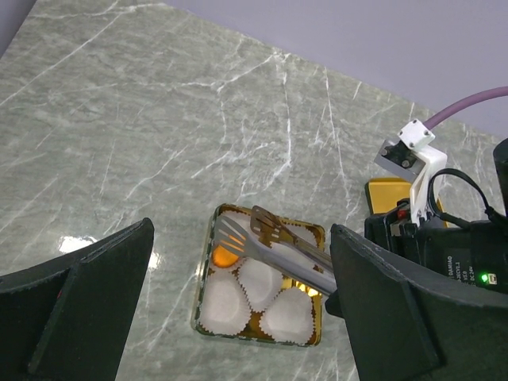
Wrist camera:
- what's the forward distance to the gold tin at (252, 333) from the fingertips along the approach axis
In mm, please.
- 34 millimeters.
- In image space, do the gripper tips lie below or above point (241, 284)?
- Above.
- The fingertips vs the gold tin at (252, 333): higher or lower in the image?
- Higher.
